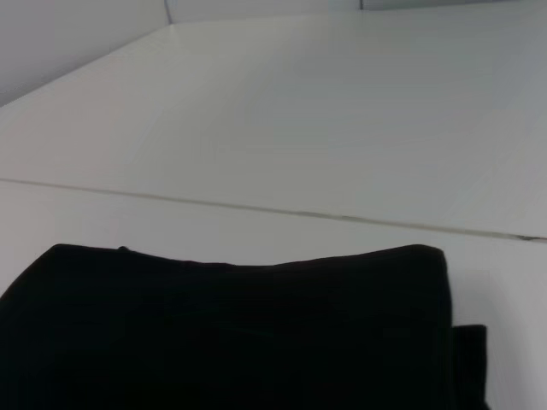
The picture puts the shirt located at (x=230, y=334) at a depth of 27.0 cm.
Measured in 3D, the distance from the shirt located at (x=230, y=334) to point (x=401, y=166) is 20.9 cm.
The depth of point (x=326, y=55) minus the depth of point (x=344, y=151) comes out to 26.2 cm.
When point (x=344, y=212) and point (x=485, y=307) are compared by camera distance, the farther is point (x=344, y=212).
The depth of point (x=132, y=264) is 34.1 cm.
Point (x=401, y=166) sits 40.8 cm from the camera.
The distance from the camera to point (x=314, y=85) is 61.5 cm.
